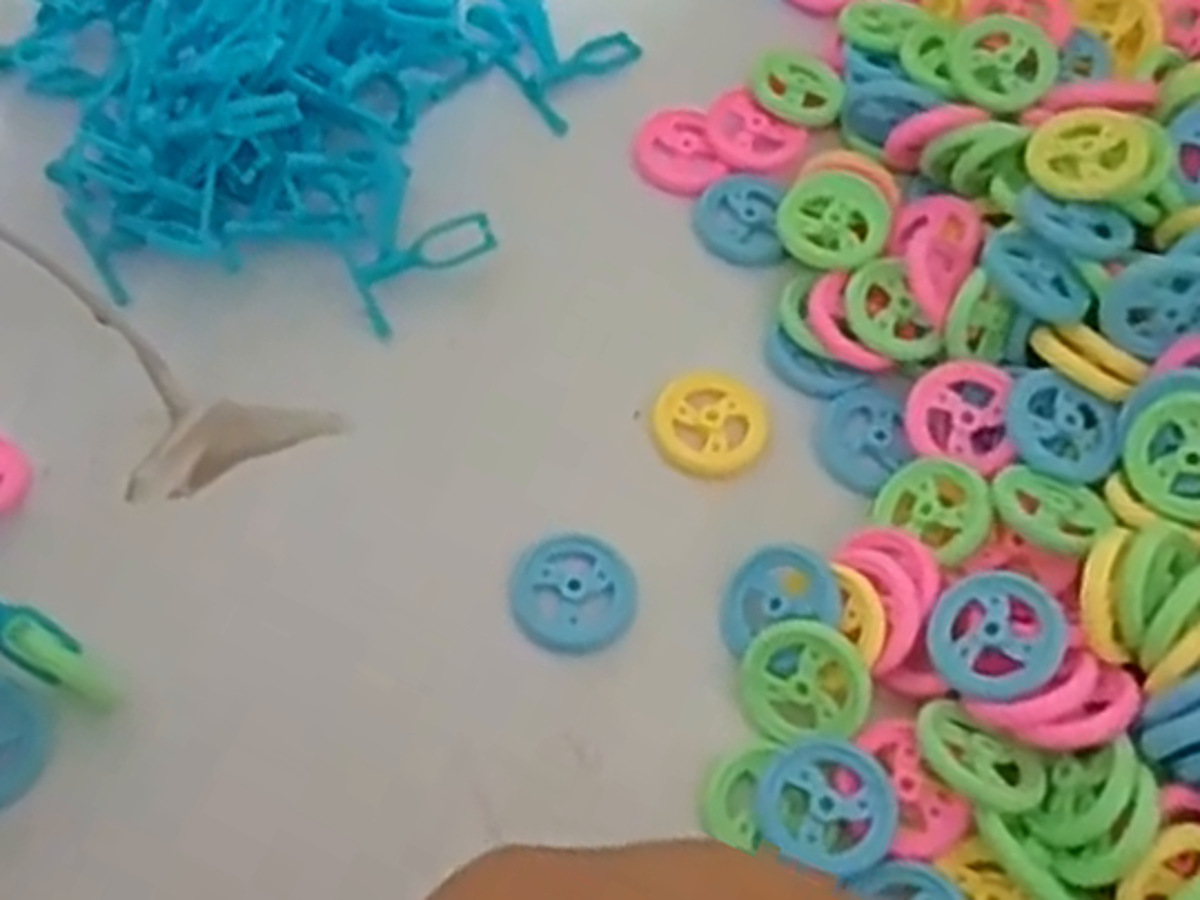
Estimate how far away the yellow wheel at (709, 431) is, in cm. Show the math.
Endpoints: (649, 425), (770, 425)
True size ≈ 3.2 cm
Size in the image = 770 - 649 = 121 px
Focal length ≈ 1440 px
Depth = focal length * true size / size in the image = 1440 * 3.2 / 121 = 38.1 cm
